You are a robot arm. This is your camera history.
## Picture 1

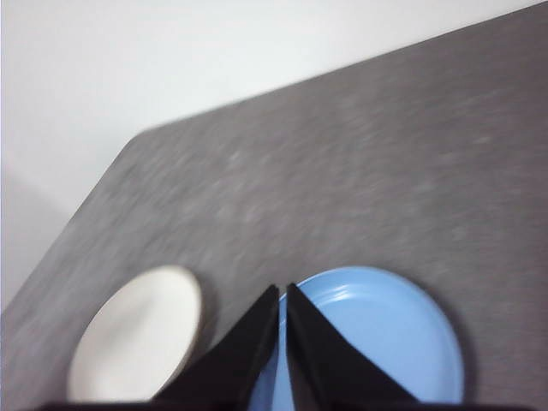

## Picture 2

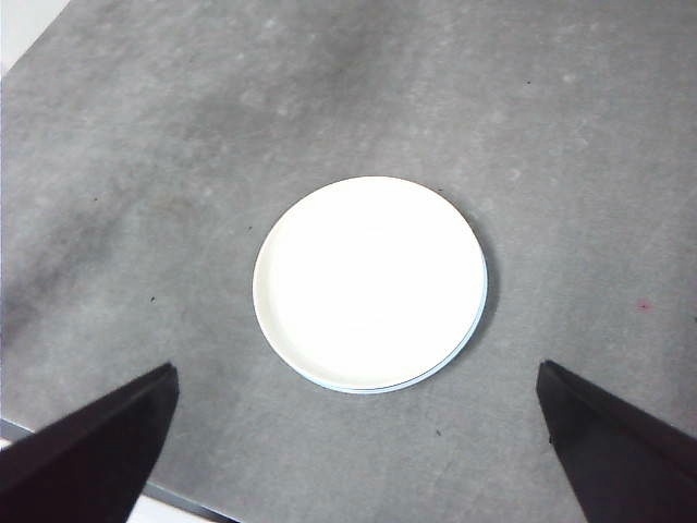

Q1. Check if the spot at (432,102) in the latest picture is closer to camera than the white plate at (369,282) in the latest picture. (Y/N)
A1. N

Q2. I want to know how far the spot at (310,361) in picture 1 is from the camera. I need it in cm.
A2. 7.9 cm

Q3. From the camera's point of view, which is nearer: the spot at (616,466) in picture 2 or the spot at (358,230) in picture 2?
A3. the spot at (616,466) in picture 2

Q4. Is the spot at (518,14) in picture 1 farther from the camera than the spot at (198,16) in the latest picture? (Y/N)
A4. N

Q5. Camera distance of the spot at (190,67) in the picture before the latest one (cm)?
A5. 82.8 cm

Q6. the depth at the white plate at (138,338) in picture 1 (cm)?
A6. 50.9 cm

